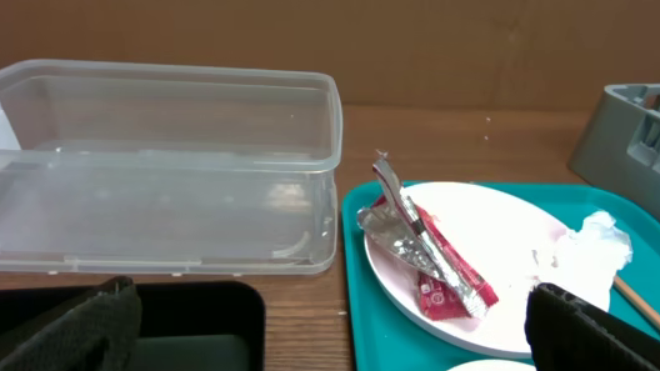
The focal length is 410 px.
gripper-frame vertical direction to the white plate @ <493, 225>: down
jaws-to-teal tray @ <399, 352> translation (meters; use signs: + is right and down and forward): [0.042, 0.160, 0.110]
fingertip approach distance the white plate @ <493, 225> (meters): 0.237
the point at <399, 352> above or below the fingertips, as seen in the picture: below
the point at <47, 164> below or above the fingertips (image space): above
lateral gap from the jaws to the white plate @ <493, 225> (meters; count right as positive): 0.145
